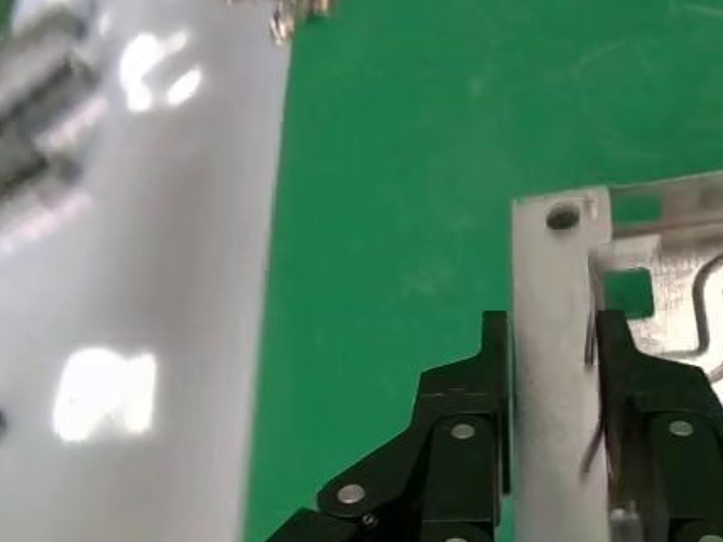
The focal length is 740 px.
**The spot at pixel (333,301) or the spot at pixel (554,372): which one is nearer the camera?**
The spot at pixel (554,372).

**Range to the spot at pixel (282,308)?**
272 mm.

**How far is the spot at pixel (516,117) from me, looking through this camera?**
249 mm.

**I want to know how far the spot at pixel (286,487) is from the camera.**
241 mm.

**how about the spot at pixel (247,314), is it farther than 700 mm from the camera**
Nope.

